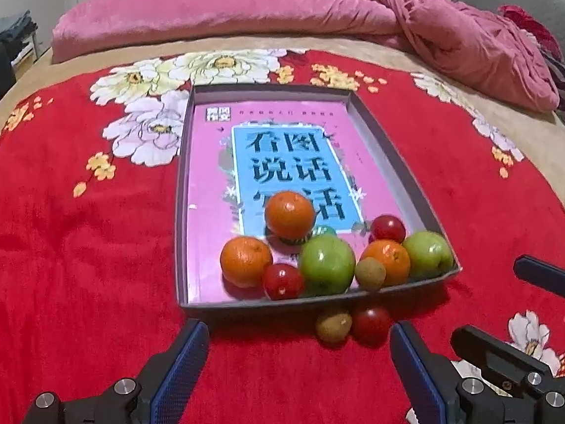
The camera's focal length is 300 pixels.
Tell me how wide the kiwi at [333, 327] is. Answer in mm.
25

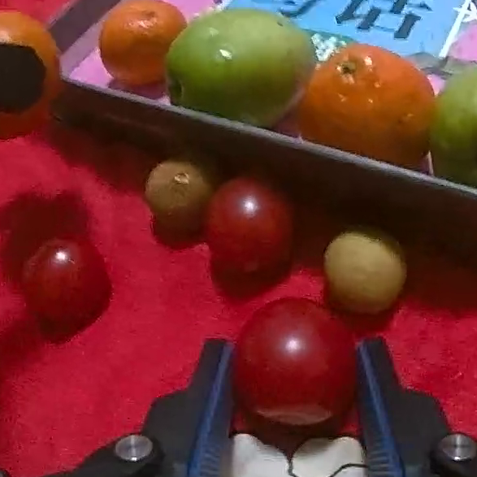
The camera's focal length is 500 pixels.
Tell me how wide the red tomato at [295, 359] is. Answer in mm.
29

